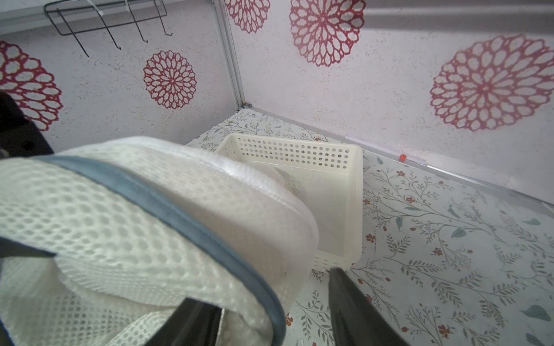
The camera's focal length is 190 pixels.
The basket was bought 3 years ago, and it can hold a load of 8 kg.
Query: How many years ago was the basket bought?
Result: The basket was bought 3 years ago.
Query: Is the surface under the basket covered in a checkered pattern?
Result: No, the surface has a pattern of leaves and sprigs rather than checks.
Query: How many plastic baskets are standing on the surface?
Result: There is one plastic basket on the surface.
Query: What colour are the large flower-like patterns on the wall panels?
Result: The large flower-like patterns are red.
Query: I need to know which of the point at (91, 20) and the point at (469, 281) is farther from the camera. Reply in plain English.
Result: Of the point at (91, 20) and the point at (469, 281), the camera is farther from the point at (91, 20).
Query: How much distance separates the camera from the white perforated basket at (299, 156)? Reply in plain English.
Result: The depth at the white perforated basket at (299, 156) is 500 mm.
